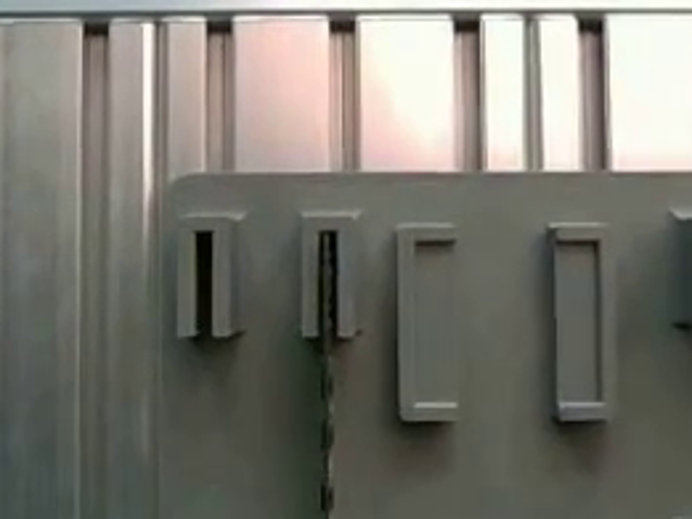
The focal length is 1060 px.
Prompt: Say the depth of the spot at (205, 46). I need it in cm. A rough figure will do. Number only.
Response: 33

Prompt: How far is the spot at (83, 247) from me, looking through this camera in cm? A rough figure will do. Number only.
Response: 33

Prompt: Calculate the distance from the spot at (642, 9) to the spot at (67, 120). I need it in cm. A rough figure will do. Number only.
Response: 19

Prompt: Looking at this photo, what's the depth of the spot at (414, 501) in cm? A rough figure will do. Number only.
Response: 33

